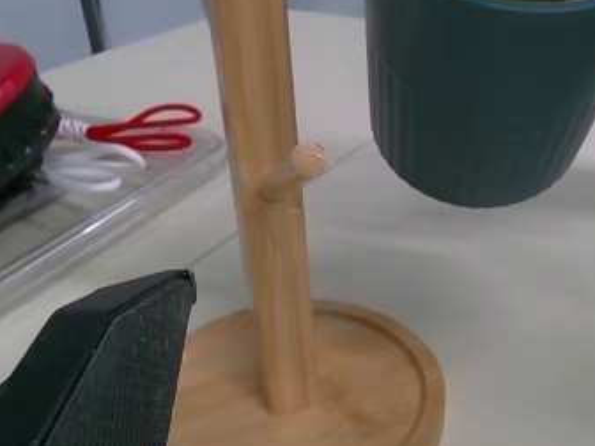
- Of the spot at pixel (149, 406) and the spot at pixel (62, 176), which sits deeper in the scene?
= spot at pixel (62, 176)
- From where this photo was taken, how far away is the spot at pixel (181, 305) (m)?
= 0.101
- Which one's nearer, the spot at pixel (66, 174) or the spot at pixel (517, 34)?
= spot at pixel (517, 34)
